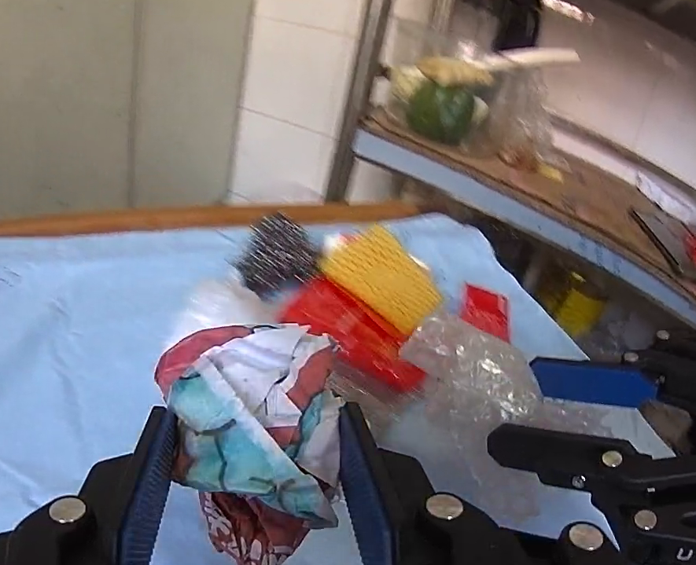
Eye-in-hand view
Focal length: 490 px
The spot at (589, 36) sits 30.8 inches from the camera.
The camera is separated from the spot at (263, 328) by 5.4 inches.
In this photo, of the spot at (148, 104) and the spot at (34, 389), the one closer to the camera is the spot at (34, 389).
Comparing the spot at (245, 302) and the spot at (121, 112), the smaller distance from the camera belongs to the spot at (245, 302).
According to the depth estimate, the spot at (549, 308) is 35.2 inches from the camera.
